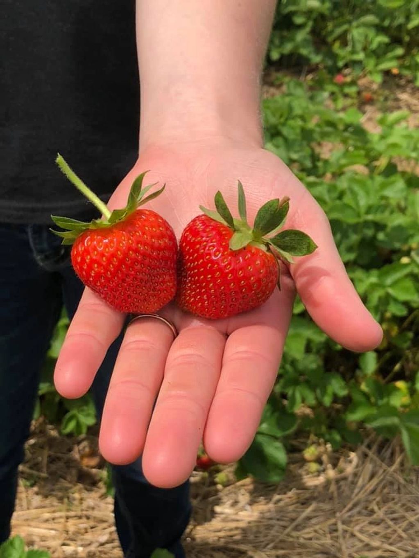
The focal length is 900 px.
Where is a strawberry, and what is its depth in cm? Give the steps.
Position in the image: (123, 250)
Endpoints: (58, 156), (162, 306)
Size in pixels = √((162 - 58)² + (306 - 156)²) = 183 px
Actual size ≈ 7.5 cm
Depth = focal length × actual size / size in pixels = 900 × 7.5 / 183 = 36.9 cm
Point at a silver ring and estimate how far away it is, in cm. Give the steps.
Position in the image: (158, 318)
Endpoints: (135, 316), (176, 329)
Size in pixels = √((176 - 135)² + (329 - 316)²) = 43 px
Actual size ≈ 1.9 cm
Depth = focal length × actual size / size in pixels = 900 × 1.9 / 43 = 39.8 cm
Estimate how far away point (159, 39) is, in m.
0.422
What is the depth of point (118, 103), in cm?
42.6
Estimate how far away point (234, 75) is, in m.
0.431
